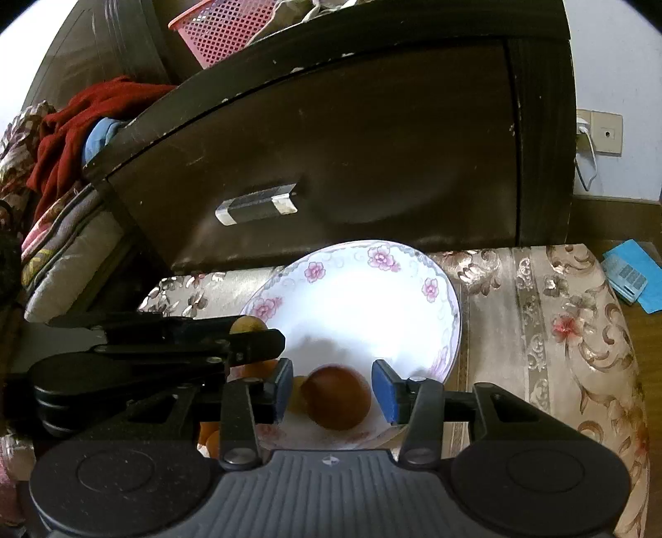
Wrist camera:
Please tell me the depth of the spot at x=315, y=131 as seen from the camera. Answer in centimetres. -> Approximately 21.1 centimetres.
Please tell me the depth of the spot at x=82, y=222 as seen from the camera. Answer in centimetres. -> Approximately 34.0 centimetres.
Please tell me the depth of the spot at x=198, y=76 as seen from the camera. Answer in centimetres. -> Approximately 18.7 centimetres.
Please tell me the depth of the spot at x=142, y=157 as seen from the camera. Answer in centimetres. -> Approximately 26.9 centimetres.
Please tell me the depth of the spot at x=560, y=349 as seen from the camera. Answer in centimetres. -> Approximately 16.3 centimetres.
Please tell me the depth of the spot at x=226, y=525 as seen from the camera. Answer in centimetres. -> Approximately 3.7 centimetres.
